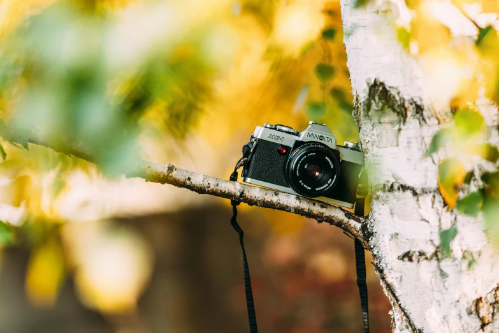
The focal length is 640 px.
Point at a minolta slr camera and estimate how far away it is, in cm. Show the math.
Pixel: (304, 163)
Opposite edges: (251, 152), (359, 175)
Size in pixels = sqrt((359 - 251)^2 + (175 - 152)^2) = 110 px
Physical size ≈ 12.8 cm
Depth = focal length * physical size / size in pixels = 640 * 12.8 / 110 = 74.5 cm
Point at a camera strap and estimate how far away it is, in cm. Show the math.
Pixel: (360, 250)
Opposite edges: (362, 168), (364, 332)
Size in pixels = sqrt((364 - 362)^2 + (332 - 168)^2) = 164 px
Physical size ≈ 17.9 cm
Depth = focal length * physical size / size in pixels = 640 * 17.9 / 164 = 69.9 cm
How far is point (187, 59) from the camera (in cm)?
62.6
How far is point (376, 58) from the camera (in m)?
0.625
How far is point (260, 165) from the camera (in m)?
0.761
